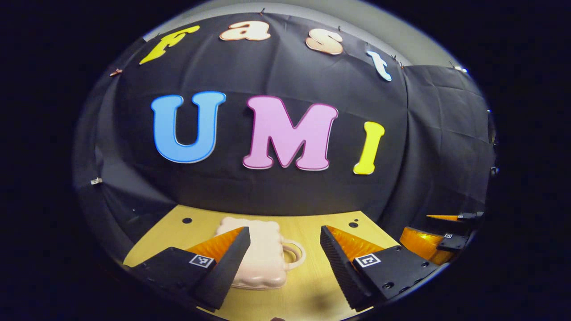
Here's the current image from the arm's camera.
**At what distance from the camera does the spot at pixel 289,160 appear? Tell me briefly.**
Approximately 56.6 cm.

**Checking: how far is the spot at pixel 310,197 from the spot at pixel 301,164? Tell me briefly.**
19.8 cm or so.

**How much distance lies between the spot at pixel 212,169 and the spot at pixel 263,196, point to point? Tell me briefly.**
About 26.2 cm apart.

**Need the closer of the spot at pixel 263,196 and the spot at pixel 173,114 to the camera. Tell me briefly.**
The spot at pixel 173,114 is the nearer one.

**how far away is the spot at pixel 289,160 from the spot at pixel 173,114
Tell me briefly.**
It comes to 53.2 cm.

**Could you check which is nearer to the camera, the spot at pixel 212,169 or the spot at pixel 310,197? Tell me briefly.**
The spot at pixel 212,169, it seems.

